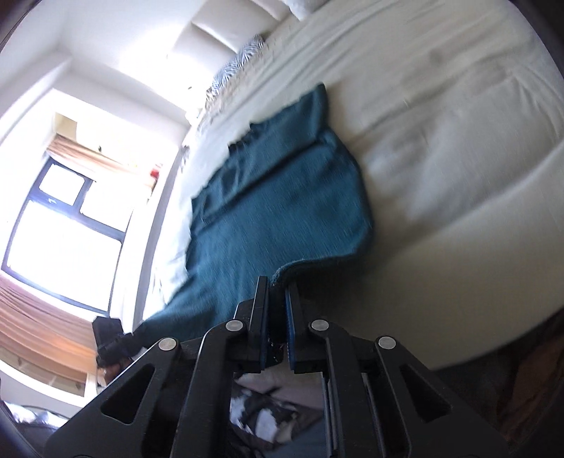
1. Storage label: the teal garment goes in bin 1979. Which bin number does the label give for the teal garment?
The teal garment goes in bin 1979.
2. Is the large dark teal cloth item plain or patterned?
Plain
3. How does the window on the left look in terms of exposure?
Overexposed and bright white
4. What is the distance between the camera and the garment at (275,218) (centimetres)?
34.4 cm.
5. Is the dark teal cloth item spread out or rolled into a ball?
Spread out
